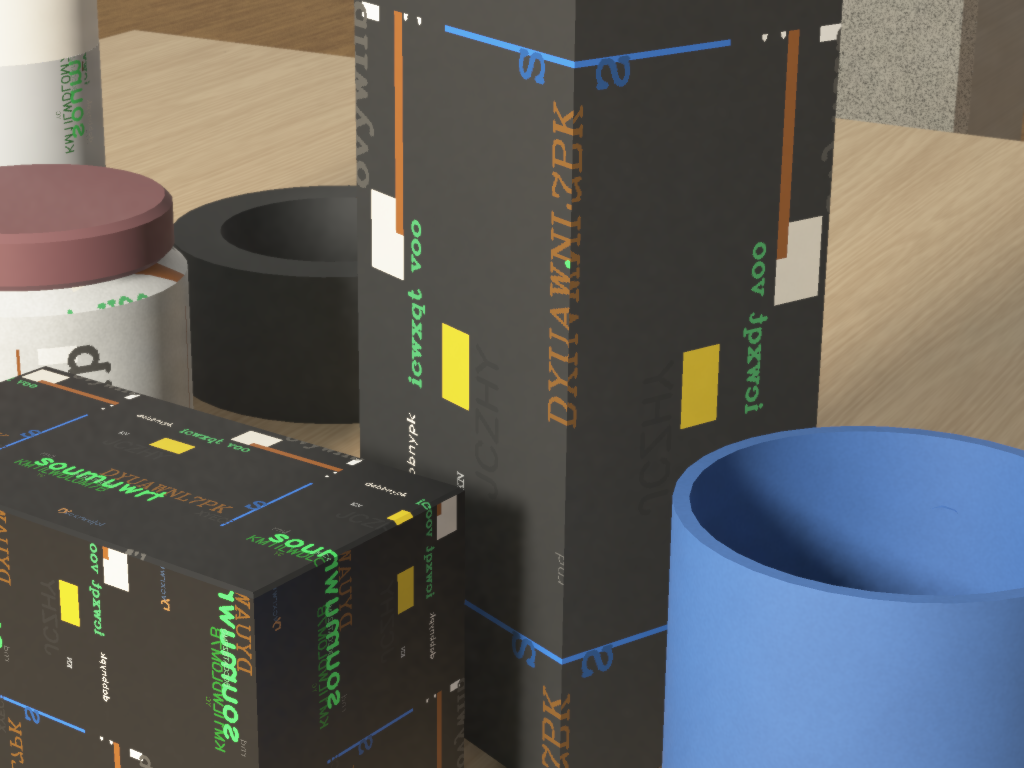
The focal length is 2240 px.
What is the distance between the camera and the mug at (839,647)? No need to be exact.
~0.37 m
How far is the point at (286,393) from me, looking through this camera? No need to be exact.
~0.70 m
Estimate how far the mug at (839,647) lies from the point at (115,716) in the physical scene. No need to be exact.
~0.15 m
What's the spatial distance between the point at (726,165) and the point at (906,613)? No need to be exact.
~0.13 m
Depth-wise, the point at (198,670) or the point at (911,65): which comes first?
the point at (198,670)
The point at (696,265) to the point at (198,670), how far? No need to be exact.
~0.13 m
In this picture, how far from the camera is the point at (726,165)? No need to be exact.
~0.46 m
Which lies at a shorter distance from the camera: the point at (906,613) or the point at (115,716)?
the point at (906,613)
